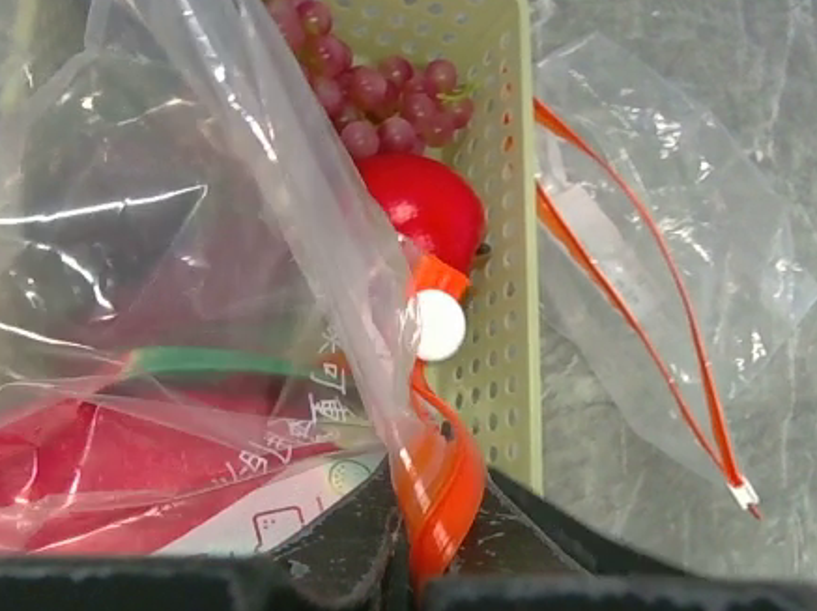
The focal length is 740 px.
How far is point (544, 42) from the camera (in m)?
0.48
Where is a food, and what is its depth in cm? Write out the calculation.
Pixel: (429, 204)
Edge pixels: (368, 157), (479, 242)
Apparent size = sqrt((479 - 368)^2 + (242 - 157)^2) = 140 px
Actual size ≈ 6.2 cm
Depth = focal length * actual size / apparent size = 740 * 6.2 / 140 = 32.8 cm
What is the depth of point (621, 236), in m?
0.39
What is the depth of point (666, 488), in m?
0.45
